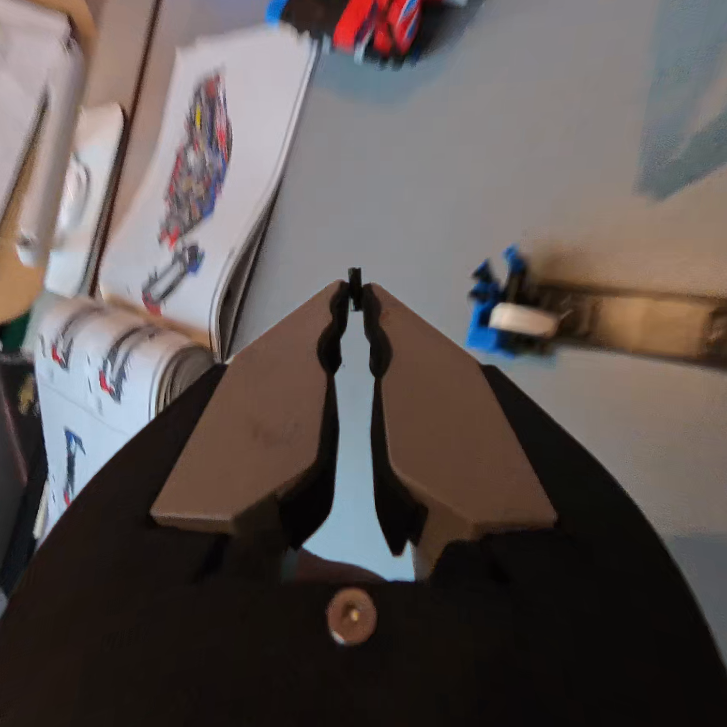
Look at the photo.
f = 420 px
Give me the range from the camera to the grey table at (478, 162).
203 millimetres.
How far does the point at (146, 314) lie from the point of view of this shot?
336 millimetres.
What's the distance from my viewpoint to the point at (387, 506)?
78 millimetres.
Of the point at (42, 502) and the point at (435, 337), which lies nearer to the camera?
The point at (435, 337).
